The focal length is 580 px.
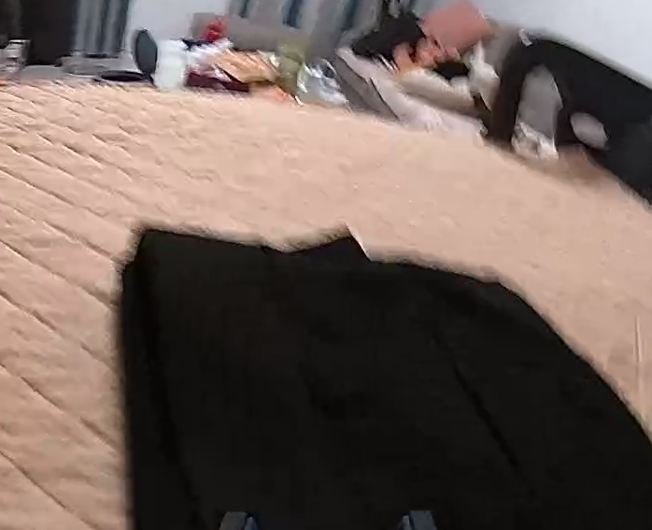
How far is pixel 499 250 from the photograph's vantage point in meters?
0.41

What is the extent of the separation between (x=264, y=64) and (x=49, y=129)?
1.42 m

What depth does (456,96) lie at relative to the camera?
2.58 meters

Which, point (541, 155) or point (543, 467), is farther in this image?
point (541, 155)

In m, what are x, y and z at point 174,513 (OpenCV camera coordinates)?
(-0.043, 0.067, 0.144)

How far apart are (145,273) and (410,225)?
22.6 centimetres

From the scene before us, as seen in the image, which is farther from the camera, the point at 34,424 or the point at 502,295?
the point at 502,295

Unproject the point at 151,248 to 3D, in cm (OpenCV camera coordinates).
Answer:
(-6.8, -0.8, 21.9)

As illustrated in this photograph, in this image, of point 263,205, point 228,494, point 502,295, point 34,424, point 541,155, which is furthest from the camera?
point 541,155

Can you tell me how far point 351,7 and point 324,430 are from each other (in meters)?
4.44

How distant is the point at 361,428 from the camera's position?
17.6 cm

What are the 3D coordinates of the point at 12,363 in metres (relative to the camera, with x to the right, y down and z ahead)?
(-0.120, 0.033, 0.193)

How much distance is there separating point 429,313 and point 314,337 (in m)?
0.06

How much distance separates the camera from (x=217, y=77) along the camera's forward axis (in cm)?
158.6

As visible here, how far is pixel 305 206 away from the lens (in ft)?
1.24

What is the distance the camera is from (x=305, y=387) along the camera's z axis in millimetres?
186

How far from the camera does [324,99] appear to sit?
173.7 cm

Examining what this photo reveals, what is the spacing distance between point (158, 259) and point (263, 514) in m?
0.11

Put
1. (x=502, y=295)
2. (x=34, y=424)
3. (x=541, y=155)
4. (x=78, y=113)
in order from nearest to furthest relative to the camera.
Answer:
(x=34, y=424)
(x=502, y=295)
(x=78, y=113)
(x=541, y=155)

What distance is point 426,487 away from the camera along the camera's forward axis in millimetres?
162

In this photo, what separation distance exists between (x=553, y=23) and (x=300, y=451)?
3508 millimetres

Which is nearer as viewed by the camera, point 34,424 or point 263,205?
point 34,424

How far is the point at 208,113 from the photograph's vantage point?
0.51 meters
